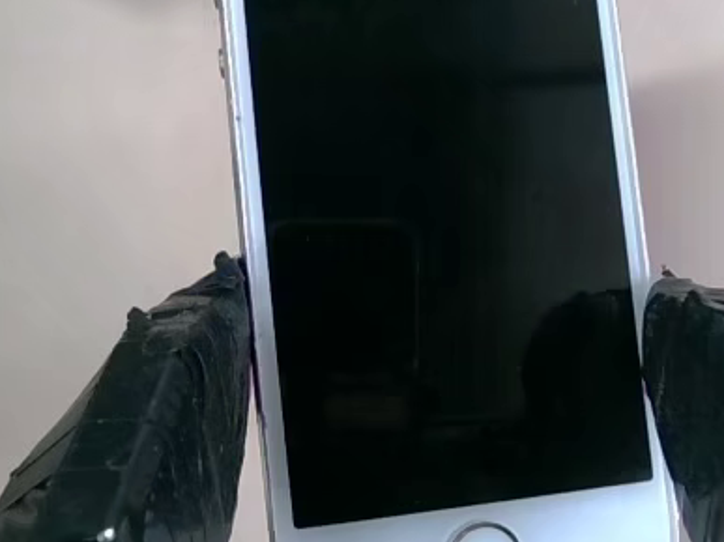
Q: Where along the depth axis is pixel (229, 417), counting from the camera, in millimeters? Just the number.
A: 91
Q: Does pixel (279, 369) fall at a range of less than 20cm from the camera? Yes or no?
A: Yes
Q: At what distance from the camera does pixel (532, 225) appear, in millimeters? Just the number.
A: 100
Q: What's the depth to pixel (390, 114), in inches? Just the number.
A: 4.0
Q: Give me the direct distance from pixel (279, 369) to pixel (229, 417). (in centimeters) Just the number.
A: 1.0
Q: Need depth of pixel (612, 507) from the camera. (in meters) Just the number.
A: 0.098
